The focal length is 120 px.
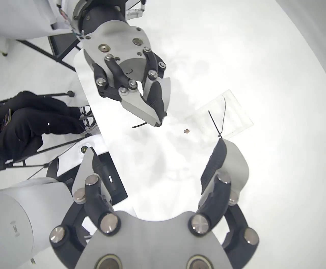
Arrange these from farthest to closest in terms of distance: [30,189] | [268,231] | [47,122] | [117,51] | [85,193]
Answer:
[47,122] > [30,189] > [268,231] > [117,51] > [85,193]

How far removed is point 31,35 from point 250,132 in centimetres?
47.4

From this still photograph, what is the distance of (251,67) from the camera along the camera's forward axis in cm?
28.6

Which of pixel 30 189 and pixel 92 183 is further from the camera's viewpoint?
pixel 30 189

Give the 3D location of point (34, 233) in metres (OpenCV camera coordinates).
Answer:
(-0.328, 0.255, 0.300)

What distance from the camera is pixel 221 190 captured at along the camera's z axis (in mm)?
70

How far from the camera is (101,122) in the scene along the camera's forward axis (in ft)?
1.303

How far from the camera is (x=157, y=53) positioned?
0.348 meters

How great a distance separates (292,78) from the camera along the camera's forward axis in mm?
262

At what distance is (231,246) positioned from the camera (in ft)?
0.199

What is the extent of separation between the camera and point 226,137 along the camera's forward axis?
301mm

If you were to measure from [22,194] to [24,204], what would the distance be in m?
0.027

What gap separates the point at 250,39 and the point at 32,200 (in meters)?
0.708

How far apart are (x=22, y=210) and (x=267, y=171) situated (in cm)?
60.5

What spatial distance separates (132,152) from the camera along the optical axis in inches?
14.32

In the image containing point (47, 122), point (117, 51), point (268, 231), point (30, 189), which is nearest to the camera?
point (117, 51)

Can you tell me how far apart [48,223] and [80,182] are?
42.6 cm

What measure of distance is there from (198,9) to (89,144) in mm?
713

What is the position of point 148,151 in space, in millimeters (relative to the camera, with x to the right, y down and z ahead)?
(-31, 46, 351)

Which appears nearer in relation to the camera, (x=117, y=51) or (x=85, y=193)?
(x=85, y=193)

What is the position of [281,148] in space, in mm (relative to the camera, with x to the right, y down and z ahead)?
(279, 29, 270)

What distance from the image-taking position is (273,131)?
0.274m

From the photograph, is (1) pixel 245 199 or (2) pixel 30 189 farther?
(2) pixel 30 189
